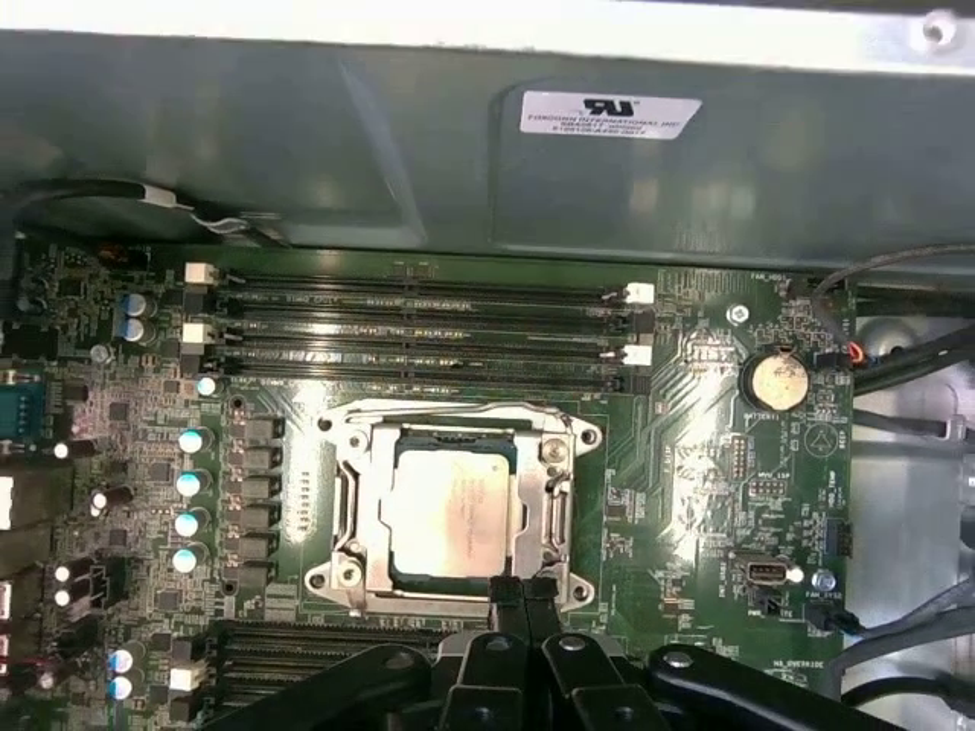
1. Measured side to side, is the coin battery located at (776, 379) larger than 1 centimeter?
Yes.
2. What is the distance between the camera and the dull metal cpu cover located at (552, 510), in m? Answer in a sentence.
The dull metal cpu cover located at (552, 510) has a depth from the camera of 0.210 meters.
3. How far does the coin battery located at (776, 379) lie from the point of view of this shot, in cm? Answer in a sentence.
Along the camera's viewing axis, the coin battery located at (776, 379) is 21.2 centimeters out.
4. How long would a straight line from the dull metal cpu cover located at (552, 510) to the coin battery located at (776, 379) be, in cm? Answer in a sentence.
The vector from the dull metal cpu cover located at (552, 510) to the coin battery located at (776, 379) has a length of 9.1 centimeters.
